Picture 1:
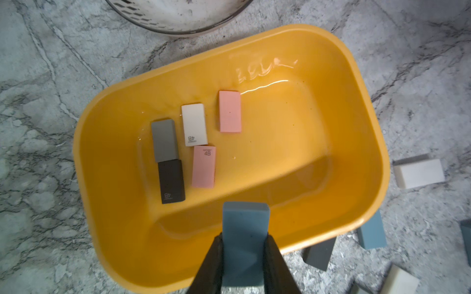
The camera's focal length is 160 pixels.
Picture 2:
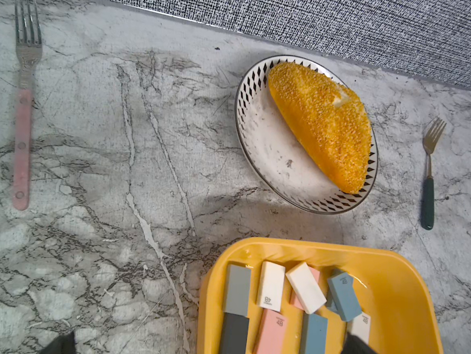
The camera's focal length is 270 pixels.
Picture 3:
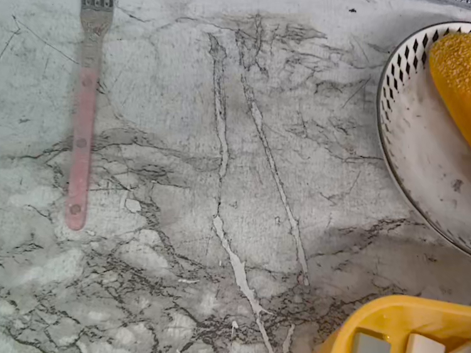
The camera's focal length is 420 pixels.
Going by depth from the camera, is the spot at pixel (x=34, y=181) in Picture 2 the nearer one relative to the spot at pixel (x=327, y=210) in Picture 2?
yes
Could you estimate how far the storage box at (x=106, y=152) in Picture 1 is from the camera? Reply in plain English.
15.4 cm or so.
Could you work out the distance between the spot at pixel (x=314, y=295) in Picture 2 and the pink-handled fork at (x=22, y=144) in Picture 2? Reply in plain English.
They're about 32.1 cm apart.
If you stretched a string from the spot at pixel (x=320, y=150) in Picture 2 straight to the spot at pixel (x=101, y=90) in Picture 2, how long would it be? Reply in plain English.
About 25.0 cm, straight-line.
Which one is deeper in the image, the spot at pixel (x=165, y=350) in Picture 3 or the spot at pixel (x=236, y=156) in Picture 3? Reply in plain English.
The more distant is the spot at pixel (x=236, y=156) in Picture 3.
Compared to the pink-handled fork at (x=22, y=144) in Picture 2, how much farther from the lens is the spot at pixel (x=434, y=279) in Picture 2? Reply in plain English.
The gap is 16.8 cm.
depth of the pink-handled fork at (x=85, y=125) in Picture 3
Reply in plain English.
It's about 30.5 cm away.
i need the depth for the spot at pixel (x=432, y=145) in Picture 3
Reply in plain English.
Close to 34.2 cm.
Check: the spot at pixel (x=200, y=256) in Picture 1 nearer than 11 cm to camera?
yes
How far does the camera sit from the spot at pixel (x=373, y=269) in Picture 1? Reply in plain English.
I'd estimate 18.4 cm.
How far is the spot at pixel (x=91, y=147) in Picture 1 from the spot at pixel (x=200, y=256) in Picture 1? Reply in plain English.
13.7 cm
